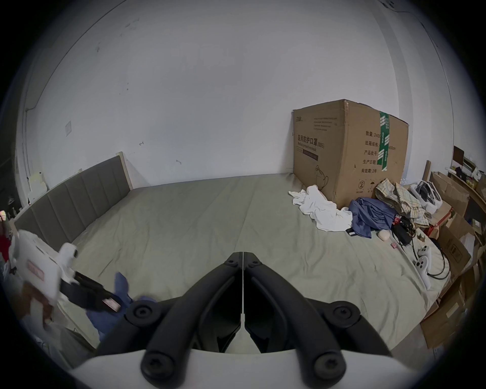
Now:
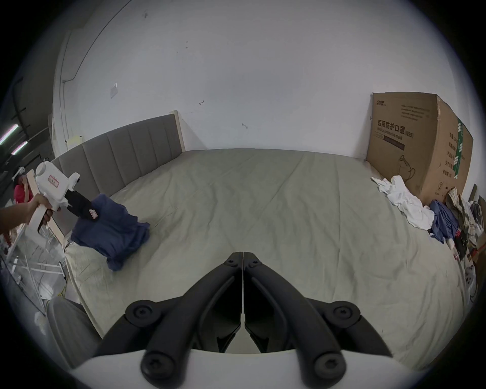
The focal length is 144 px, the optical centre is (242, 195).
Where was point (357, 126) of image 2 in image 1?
[279, 144]
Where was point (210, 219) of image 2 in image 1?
[144, 252]
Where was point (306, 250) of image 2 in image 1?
[203, 267]
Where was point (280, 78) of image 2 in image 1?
[204, 114]
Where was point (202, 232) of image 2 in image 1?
[139, 261]
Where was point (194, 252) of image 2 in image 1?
[134, 275]
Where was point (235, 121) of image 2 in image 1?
[170, 158]
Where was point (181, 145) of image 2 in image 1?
[129, 184]
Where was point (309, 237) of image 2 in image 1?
[207, 257]
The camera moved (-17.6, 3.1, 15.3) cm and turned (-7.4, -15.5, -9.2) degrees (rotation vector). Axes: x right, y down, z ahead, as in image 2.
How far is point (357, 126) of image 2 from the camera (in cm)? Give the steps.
In image 1: (279, 144)
Lens distortion: too large to triangulate
Estimated depth ≈ 71.2 cm
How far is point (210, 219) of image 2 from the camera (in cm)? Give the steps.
In image 1: (144, 252)
Lens distortion: too large to triangulate
Estimated depth ≈ 39.5 cm
